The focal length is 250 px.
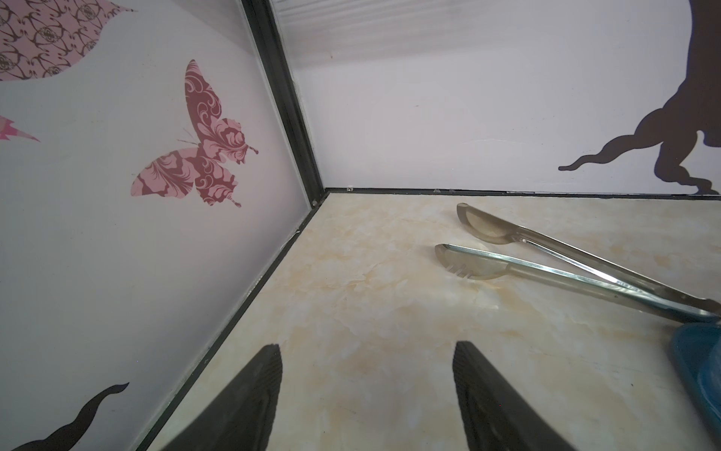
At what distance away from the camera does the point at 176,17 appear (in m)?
0.298

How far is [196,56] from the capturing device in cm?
32.3

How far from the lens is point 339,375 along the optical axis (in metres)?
0.241

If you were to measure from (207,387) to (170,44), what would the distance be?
357mm

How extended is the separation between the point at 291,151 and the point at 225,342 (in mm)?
335

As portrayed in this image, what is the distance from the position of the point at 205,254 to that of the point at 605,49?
1.908 feet

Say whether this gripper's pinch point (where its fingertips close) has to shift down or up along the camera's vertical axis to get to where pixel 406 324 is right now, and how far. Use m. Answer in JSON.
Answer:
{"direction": "down", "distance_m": 0.058}

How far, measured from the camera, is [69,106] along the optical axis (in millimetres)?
221

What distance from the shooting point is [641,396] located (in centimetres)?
19.3

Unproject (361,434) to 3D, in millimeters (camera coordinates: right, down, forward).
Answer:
(-2, 166, 205)

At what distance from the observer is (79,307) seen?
0.765ft

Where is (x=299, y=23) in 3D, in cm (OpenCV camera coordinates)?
(-10.5, -29.4, 41.3)

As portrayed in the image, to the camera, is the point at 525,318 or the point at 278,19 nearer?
the point at 525,318

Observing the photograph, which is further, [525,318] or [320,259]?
[320,259]

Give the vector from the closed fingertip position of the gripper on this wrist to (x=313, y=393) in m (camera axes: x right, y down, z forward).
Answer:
(-0.047, 0.103, 0.138)

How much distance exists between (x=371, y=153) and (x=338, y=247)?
0.201 meters

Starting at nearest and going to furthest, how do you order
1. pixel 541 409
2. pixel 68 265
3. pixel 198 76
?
1. pixel 541 409
2. pixel 68 265
3. pixel 198 76

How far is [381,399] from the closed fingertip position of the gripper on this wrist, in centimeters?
16.1

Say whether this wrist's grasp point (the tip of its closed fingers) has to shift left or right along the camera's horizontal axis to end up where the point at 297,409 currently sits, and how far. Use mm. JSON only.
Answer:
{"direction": "left", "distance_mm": 59}

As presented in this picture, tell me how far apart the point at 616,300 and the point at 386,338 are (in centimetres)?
23.0

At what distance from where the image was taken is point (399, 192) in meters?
0.479

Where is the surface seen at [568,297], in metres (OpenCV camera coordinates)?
(0.214, 0.079, 0.264)

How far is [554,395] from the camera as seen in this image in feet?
0.666

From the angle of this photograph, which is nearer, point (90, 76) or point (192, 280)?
point (90, 76)

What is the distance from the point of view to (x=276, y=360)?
10.3 centimetres

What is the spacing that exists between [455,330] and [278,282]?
0.231 meters

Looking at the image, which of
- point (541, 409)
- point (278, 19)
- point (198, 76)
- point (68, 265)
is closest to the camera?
point (541, 409)
